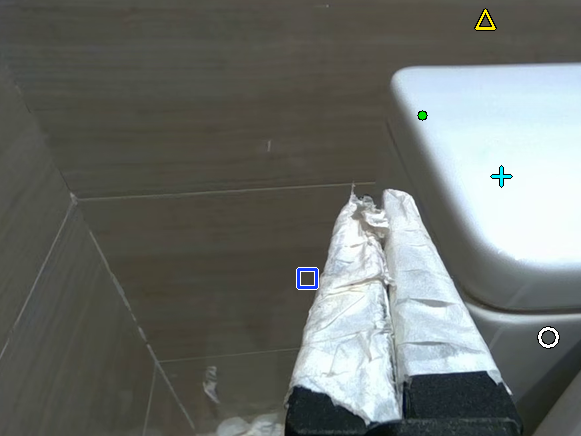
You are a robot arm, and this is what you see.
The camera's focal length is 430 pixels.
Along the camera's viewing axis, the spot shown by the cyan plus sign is 20.4 centimeters out.
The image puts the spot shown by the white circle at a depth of 18.9 centimeters.
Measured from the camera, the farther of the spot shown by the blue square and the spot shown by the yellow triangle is the spot shown by the blue square.
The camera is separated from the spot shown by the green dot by 25.0 centimeters.
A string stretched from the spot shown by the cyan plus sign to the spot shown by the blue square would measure 45.1 centimeters.
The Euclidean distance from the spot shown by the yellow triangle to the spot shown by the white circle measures 30.4 centimeters.
